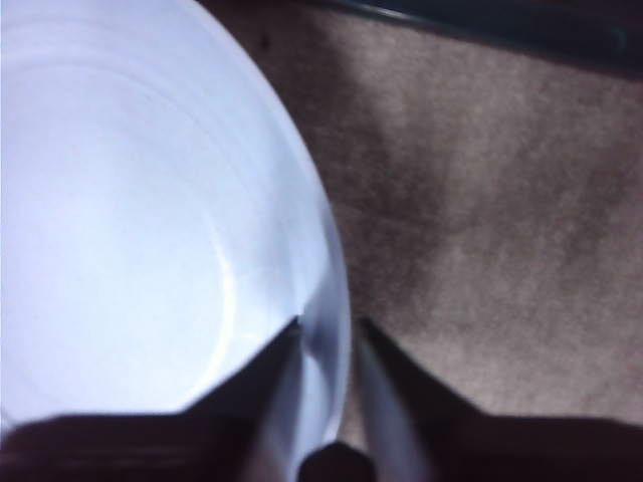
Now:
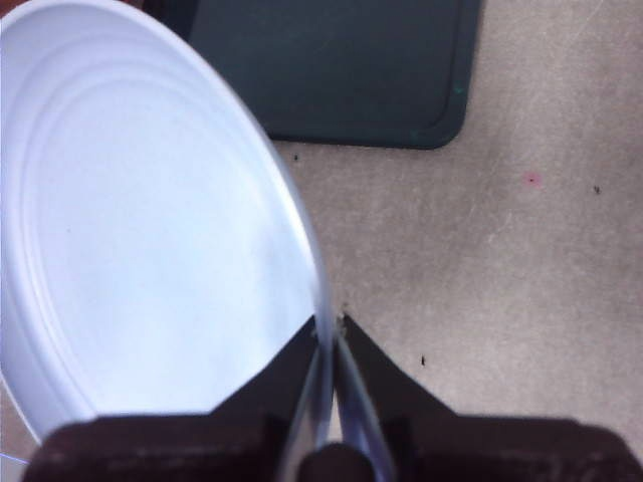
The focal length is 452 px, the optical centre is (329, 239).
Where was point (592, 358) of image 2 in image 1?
out of view
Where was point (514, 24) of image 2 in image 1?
out of view
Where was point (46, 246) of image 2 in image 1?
out of view
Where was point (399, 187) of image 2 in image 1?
[525, 175]
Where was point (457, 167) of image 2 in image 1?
out of view
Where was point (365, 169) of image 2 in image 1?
[442, 107]
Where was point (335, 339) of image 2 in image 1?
on the gripper
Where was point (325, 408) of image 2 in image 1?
on the gripper
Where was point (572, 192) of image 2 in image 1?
out of view
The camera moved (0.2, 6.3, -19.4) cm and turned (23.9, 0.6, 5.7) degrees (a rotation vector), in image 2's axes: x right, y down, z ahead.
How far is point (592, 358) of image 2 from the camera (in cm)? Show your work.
In image 1: out of view, so can't triangulate
Estimated depth ≈ 26.5 cm
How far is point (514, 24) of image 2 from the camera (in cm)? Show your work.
In image 1: out of view, so can't triangulate
Estimated depth ≈ 30.8 cm
